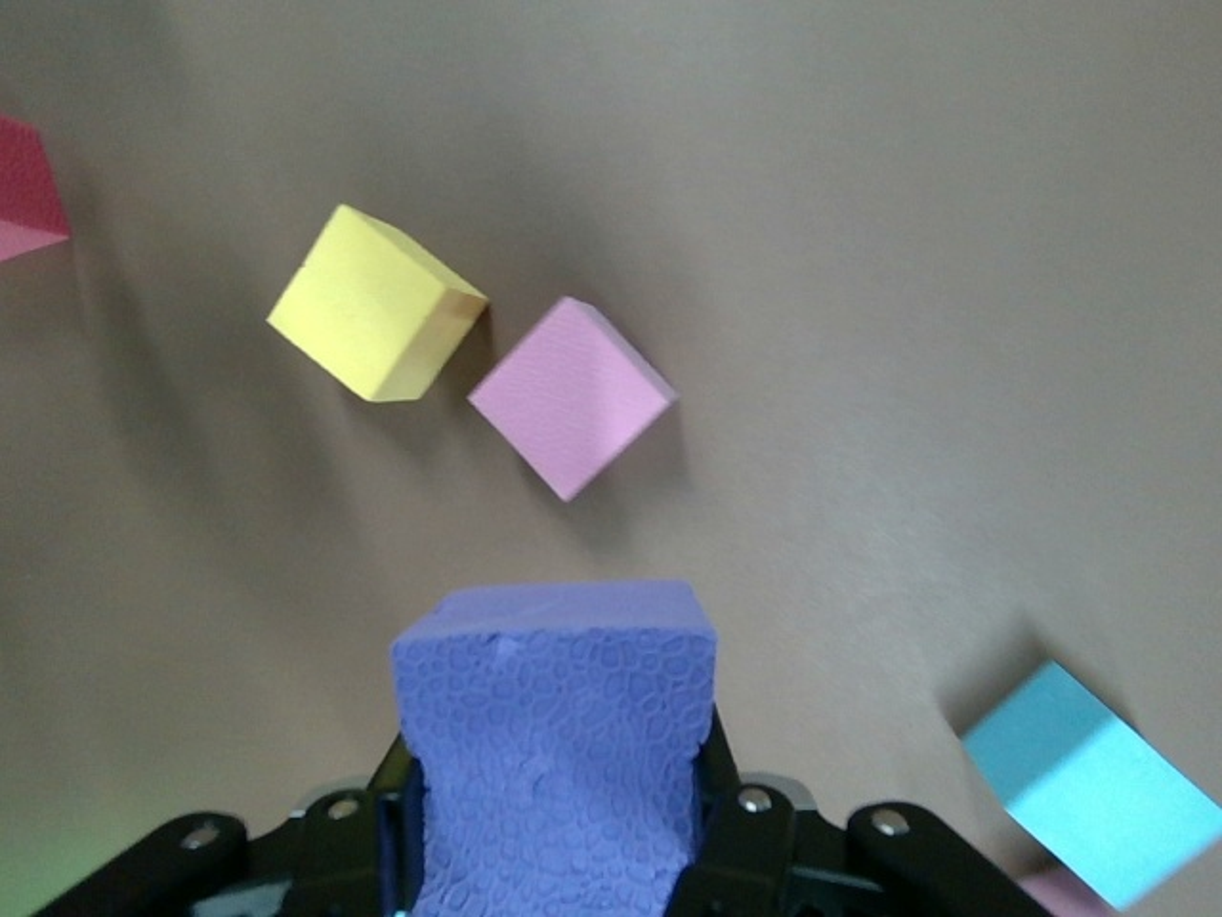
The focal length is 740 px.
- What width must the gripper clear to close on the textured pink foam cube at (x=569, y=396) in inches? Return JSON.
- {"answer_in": 2.5}
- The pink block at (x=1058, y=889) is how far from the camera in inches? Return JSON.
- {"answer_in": 13.8}
